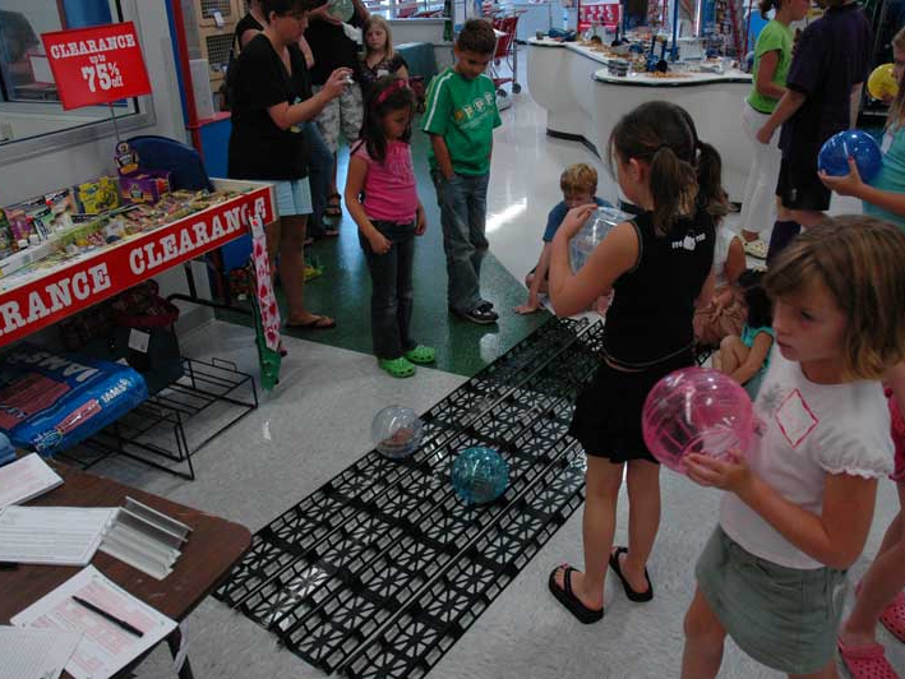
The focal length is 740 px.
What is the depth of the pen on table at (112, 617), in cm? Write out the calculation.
Edge pixels: (72, 595), (143, 635)
Actual span ≈ 13.5 cm
Span in pixels = √((143 - 72)² + (635 - 595)²) = 81 px
Distance from the camera = focal length × actual span / span in pixels = 740 × 13.5 / 81 = 123.3 cm
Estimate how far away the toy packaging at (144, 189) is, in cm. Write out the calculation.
Edge pixels: (119, 186), (169, 186)
Actual span ≈ 21.0 cm
Span in pixels = 169 - 119 = 50 px
Distance from the camera = focal length × actual span / span in pixels = 740 × 21.0 / 50 = 310.8 cm
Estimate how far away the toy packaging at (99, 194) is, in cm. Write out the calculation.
Edge pixels: (73, 203), (119, 190)
Actual span ≈ 19.1 cm
Span in pixels = √((119 - 73)² + (203 - 190)²) = 48 px
Distance from the camera = focal length × actual span / span in pixels = 740 × 19.1 / 48 = 294.5 cm
